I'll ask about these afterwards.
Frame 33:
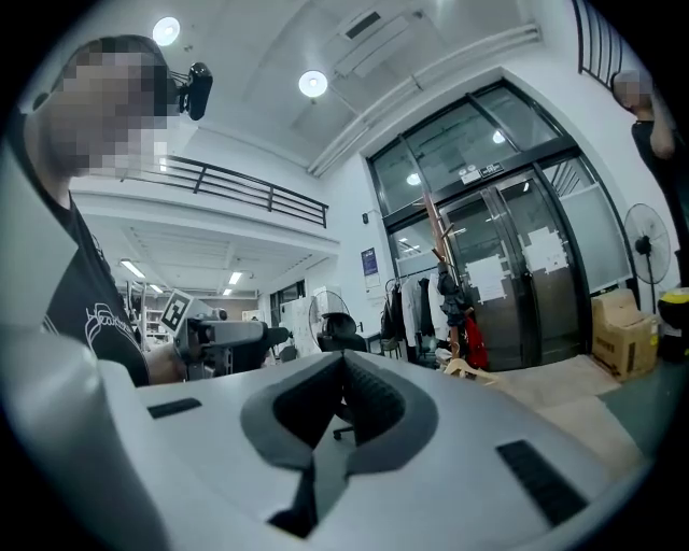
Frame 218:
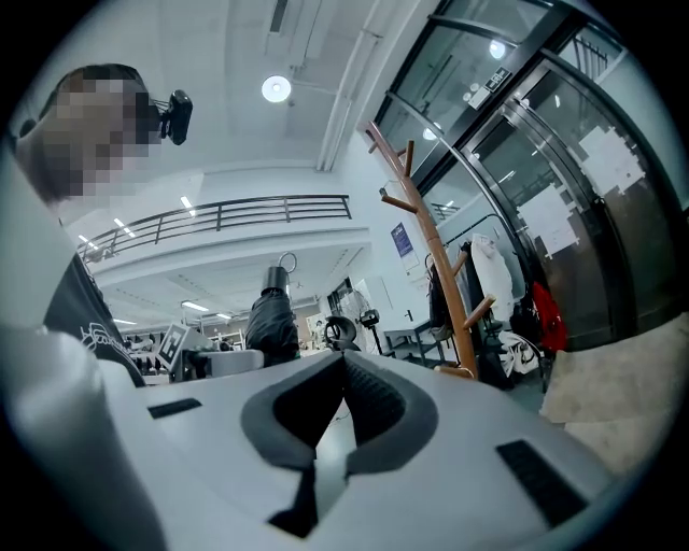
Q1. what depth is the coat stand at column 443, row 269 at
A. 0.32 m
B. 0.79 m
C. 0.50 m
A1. A. 0.32 m

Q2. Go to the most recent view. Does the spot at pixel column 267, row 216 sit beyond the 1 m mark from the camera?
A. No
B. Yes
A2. B. Yes

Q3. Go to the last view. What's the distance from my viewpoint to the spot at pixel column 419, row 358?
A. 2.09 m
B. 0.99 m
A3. A. 2.09 m

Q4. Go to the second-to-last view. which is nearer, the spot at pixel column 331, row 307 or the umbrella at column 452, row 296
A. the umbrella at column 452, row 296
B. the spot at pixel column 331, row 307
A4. A. the umbrella at column 452, row 296

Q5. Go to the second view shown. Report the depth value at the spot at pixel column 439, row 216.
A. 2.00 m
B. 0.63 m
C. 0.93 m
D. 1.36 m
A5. A. 2.00 m

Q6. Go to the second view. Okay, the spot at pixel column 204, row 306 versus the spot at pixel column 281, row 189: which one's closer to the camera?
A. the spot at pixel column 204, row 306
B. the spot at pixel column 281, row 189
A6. B. the spot at pixel column 281, row 189

